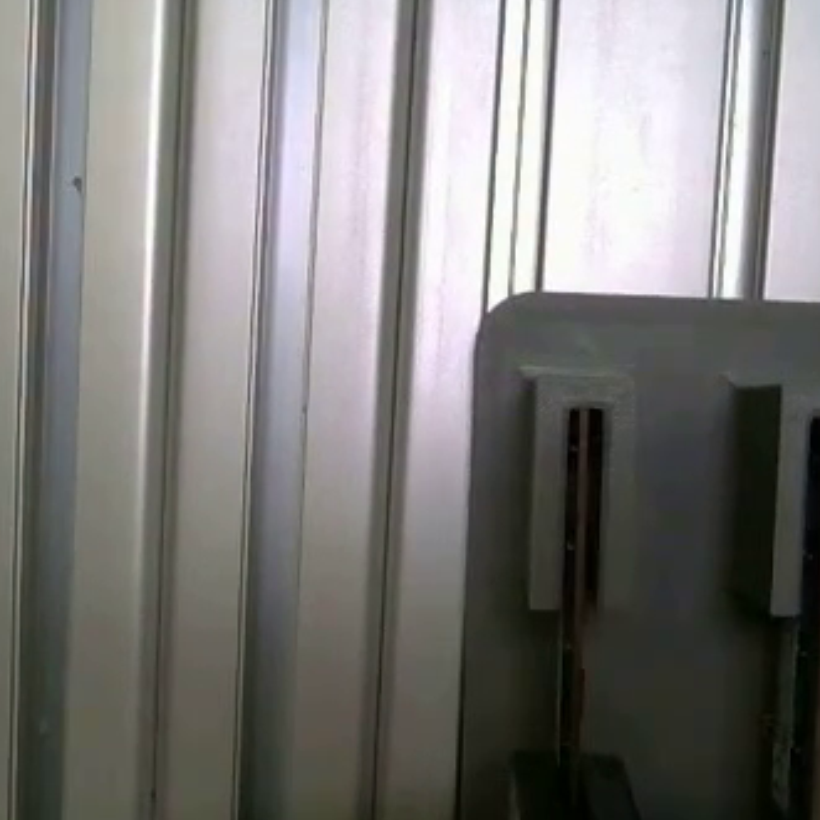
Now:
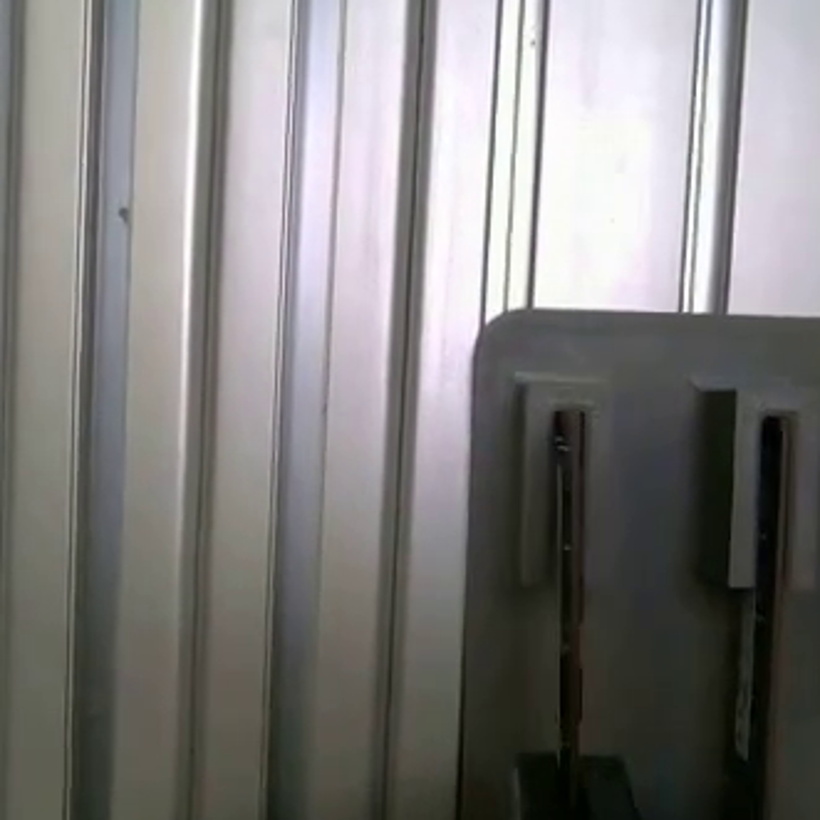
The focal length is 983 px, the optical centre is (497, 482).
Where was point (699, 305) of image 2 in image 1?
[731, 287]
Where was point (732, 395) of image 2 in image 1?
[775, 392]
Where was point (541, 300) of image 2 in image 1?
[551, 282]
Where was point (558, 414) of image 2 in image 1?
[573, 413]
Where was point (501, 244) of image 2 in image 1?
[506, 217]
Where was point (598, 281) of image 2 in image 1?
[616, 259]
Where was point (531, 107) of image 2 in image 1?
[541, 63]
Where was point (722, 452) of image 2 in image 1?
[759, 454]
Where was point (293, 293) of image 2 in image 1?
[269, 271]
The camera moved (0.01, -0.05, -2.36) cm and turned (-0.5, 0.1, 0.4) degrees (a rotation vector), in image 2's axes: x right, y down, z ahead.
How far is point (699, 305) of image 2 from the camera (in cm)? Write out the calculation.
Match in image 1: (731, 287)
Lens distortion: small
Corrected for the turn = (731, 287) rotated by (0.5, -0.1, -0.4) degrees = (728, 277)
Disparity in x = 728 − 699 = 29 px
Pixels from centre = 728 − 497 = 231 px
Depth = (focal length × move right − pixels from centre × move ahead) / disparity = (983 × 0.01 − 231 × (-2.36)) / 29 = (9.83 − (-545.16)) / 29 = 554.99 / 29 = 19.1 cm
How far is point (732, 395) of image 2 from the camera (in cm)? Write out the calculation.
Match in image 1: (775, 392)
Lens distortion: small
Corrected for the turn = (775, 392) rotated by (0.5, -0.1, -0.4) degrees = (773, 381)
Disparity in x = 773 − 732 = 41 px
Pixels from centre = 773 − 497 = 276 px
Depth = (focal length × move right − pixels from centre × move ahead) / disparity = (983 × 0.01 − 276 × (-2.36)) / 41 = (9.83 − (-651.36)) / 41 = 661.19 / 41 = 16.1 cm
